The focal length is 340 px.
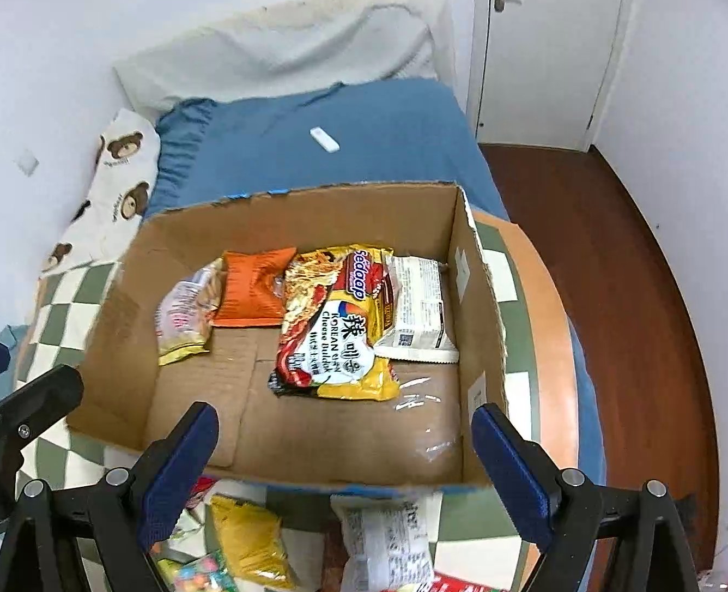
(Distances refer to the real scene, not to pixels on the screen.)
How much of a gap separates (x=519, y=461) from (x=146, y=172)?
4.572 feet

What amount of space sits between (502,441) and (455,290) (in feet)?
0.792

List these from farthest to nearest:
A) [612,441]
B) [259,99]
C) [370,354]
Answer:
[259,99] > [612,441] > [370,354]

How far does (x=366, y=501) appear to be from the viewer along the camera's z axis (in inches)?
9.20

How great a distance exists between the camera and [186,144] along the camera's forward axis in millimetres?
1142

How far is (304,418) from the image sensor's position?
0.951 ft

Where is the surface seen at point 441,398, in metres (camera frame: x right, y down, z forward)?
(0.070, 0.090, 0.285)

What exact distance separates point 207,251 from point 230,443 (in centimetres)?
21.6

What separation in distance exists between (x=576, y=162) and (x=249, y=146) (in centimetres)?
168.6

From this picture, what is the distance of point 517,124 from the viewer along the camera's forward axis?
148.4 cm

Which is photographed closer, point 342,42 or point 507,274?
point 507,274

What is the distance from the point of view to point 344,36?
1.089 meters

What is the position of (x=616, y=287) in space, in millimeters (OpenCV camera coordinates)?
(1071, -49, 1138)

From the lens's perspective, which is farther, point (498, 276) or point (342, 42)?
point (342, 42)

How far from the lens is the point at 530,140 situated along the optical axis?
5.110 feet

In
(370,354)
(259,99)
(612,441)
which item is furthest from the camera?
(259,99)

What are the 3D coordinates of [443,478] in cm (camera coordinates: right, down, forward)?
(6.8, 15.0, 24.5)

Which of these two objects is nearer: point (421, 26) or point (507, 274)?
point (507, 274)

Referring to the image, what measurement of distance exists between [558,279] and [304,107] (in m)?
1.206

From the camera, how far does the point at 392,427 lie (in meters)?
0.277

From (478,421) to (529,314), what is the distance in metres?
0.237

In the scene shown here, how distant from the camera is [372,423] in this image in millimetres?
281

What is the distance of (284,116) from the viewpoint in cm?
117.8
